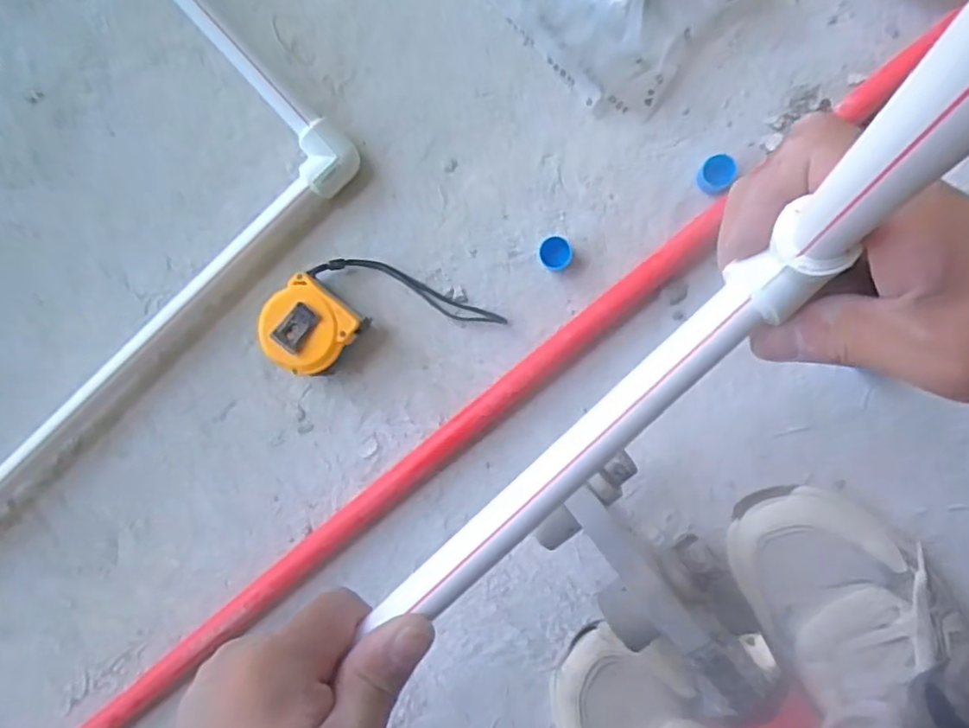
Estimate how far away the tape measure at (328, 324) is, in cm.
46.9
